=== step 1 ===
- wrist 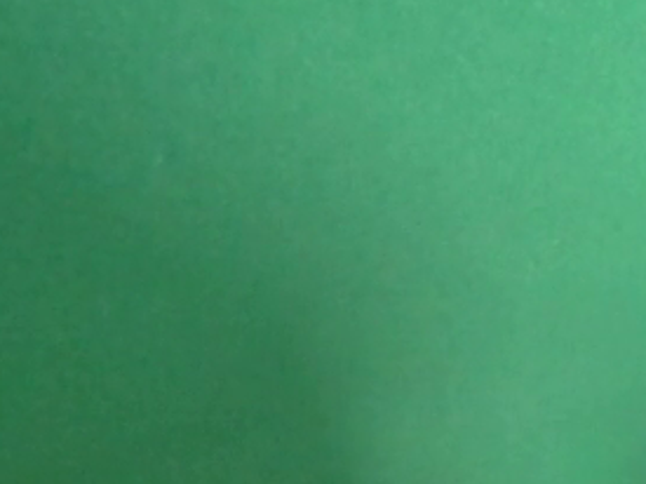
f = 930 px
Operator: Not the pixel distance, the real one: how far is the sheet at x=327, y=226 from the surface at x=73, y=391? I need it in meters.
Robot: 0.024 meters
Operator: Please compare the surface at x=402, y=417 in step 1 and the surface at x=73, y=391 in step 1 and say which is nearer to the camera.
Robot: the surface at x=73, y=391 in step 1
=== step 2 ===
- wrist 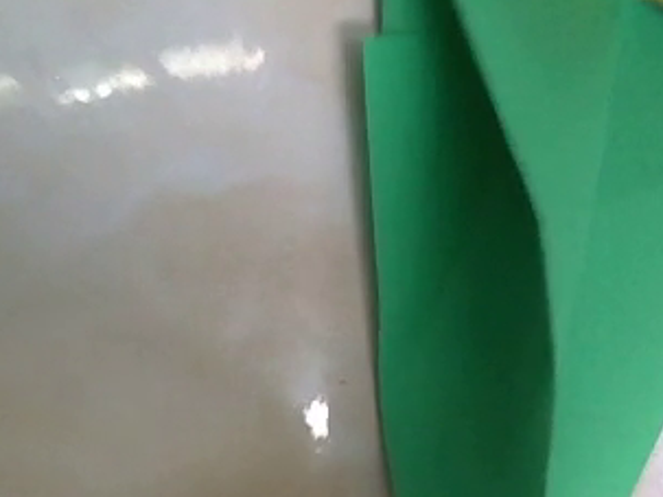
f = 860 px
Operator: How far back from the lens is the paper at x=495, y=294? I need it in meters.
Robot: 0.107 meters
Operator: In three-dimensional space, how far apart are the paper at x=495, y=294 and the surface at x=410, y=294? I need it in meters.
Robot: 0.013 meters
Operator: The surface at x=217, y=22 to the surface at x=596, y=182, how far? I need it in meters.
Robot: 0.058 meters
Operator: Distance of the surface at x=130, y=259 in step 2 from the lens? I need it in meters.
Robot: 0.084 meters
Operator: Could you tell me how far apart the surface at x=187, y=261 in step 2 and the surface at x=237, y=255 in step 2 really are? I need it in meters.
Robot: 0.005 meters
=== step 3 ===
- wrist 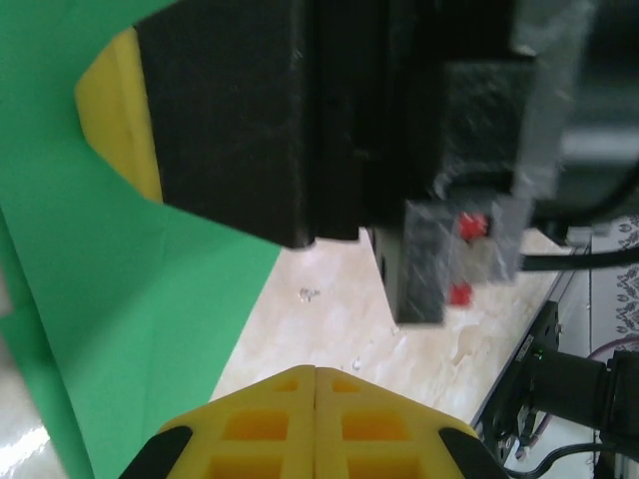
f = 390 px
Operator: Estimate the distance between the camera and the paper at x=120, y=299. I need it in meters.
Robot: 0.116 meters
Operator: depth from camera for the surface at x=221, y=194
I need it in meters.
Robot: 0.075 meters
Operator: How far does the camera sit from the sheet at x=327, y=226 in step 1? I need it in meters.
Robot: 0.077 meters
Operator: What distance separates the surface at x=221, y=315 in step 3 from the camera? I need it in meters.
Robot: 0.142 meters
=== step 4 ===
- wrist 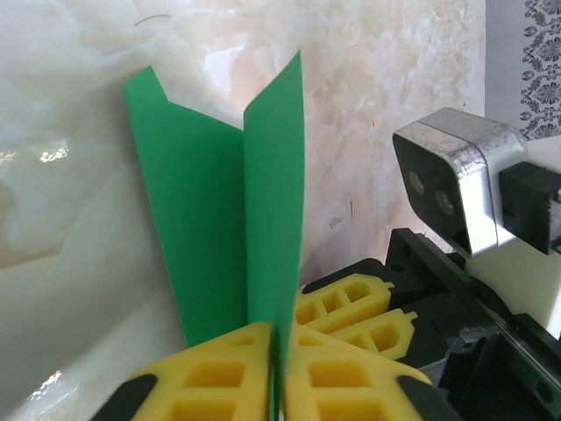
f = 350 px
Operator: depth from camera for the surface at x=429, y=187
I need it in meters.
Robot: 0.118 meters
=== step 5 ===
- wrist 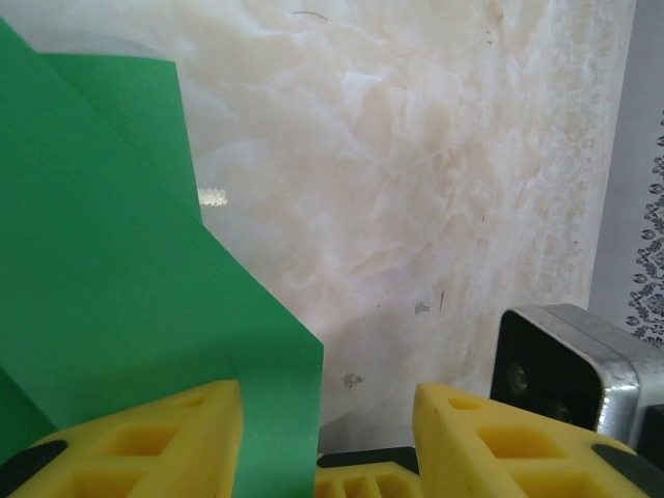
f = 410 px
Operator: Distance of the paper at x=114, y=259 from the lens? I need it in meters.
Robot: 0.075 meters
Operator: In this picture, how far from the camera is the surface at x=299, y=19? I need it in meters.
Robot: 0.114 meters
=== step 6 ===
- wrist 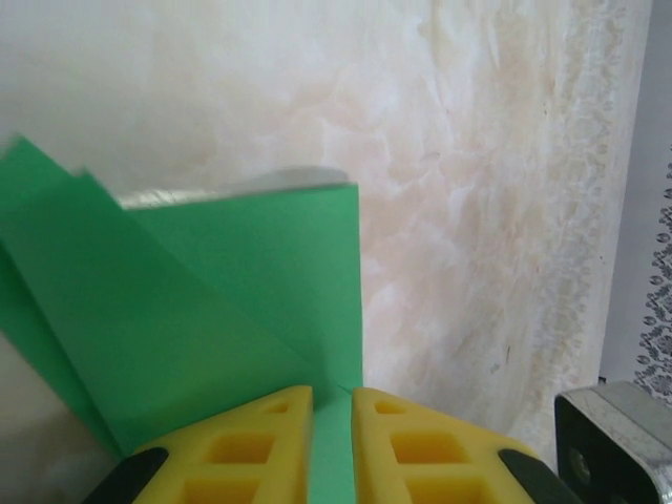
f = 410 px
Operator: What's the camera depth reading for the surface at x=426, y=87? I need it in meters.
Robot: 0.124 meters
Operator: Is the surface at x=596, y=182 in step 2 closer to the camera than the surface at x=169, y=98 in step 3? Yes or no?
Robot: no
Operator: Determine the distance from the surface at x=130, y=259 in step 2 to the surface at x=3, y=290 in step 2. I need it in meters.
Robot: 0.011 meters
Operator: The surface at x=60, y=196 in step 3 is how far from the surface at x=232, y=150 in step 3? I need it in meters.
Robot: 0.061 meters
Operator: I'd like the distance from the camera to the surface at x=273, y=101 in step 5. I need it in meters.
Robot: 0.112 meters
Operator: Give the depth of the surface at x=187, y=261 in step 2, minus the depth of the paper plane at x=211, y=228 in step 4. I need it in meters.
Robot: -0.033 meters
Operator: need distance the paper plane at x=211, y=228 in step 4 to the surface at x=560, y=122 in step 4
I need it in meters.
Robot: 0.623 meters
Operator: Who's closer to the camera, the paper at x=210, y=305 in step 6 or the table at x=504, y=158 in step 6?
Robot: the paper
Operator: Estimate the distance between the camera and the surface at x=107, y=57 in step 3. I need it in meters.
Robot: 0.073 meters
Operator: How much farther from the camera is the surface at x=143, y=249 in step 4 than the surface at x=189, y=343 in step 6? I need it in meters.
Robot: 0.032 meters
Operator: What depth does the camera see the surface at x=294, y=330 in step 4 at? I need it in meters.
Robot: 0.084 meters
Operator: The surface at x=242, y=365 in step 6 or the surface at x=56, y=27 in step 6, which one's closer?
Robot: the surface at x=56, y=27 in step 6
